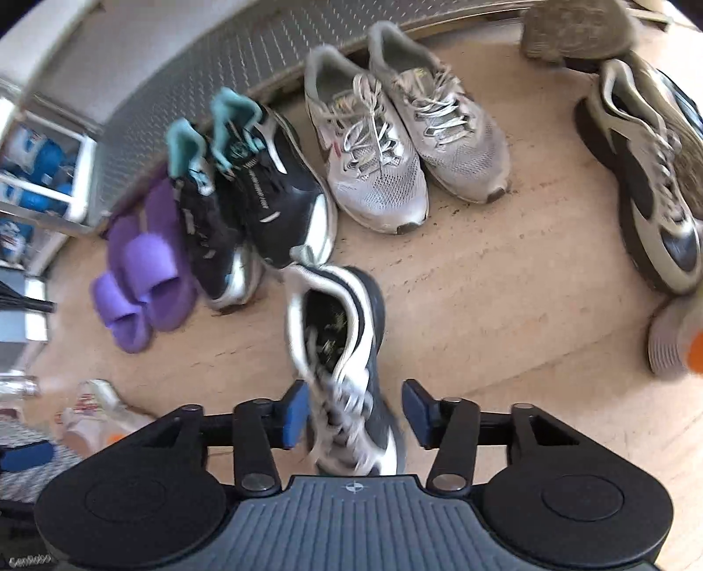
**Question:** What's the as-the-crow-flies distance from the surface at (599,204) to the surface at (505,514)?
a. 107.2 centimetres
b. 32.6 centimetres
c. 48.5 centimetres
d. 72.1 centimetres
**Answer:** b. 32.6 centimetres

**Question:** What is the depth value of the surface at (599,204)?
a. 25.0 centimetres
b. 62.3 centimetres
c. 39.4 centimetres
d. 98.4 centimetres
**Answer:** a. 25.0 centimetres

**Question:** Pick the farther one: the surface at (564,286) or the surface at (282,543).
a. the surface at (282,543)
b. the surface at (564,286)
**Answer:** b. the surface at (564,286)

